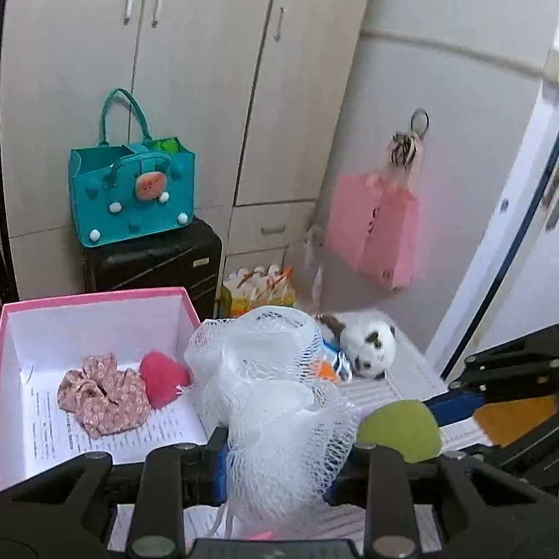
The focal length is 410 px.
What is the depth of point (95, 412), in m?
0.371
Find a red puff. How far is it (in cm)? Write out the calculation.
Pixel: (162, 373)
Endpoints: (156, 351), (173, 400)
Size in the image = sqrt((173 - 156)^2 + (400 - 351)^2) = 52 px
Physical size ≈ 5.8 cm
Distance from the camera = focal length * physical size / size in the image = 410 * 5.8 / 52 = 45.7 cm
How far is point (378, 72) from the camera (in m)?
1.042
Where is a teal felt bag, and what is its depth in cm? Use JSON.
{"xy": [125, 190], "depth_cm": 82.1}
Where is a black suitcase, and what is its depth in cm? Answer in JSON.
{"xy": [180, 257], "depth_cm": 96.4}
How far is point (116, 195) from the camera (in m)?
0.814
